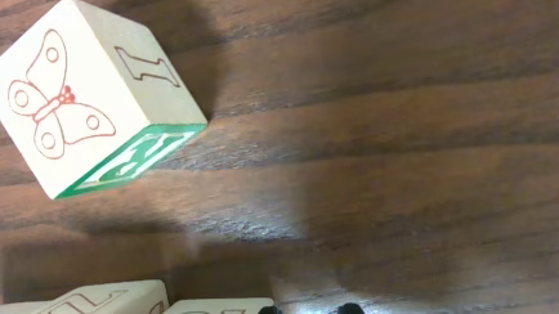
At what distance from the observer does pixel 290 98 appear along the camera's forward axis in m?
0.106

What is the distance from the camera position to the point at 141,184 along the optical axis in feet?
0.390

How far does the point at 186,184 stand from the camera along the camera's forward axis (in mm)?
115

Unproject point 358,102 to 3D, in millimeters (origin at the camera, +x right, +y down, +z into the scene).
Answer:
(19, -13, 101)

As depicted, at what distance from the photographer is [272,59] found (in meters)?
0.106

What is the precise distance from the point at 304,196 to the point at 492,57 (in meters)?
0.055

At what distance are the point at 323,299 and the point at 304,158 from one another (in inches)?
1.47

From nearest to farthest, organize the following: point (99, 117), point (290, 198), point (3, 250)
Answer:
point (99, 117)
point (290, 198)
point (3, 250)

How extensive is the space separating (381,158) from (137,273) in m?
0.077

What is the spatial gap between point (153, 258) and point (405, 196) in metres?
0.072

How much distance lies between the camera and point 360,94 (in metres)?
0.101

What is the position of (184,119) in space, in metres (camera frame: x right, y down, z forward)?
(-0.022, -0.009, 0.099)

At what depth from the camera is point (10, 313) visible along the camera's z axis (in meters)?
0.124

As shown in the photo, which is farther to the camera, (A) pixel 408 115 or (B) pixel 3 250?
(B) pixel 3 250

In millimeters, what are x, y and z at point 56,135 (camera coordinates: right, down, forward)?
(-46, -4, 89)

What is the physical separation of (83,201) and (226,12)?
0.068 metres

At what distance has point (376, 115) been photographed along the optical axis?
10.1cm

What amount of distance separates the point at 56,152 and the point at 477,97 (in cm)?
9.3

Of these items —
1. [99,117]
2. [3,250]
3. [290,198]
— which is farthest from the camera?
[3,250]

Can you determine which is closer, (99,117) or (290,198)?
(99,117)

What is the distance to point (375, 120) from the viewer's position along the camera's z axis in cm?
10.1

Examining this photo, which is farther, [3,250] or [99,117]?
[3,250]

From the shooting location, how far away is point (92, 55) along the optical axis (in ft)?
0.280
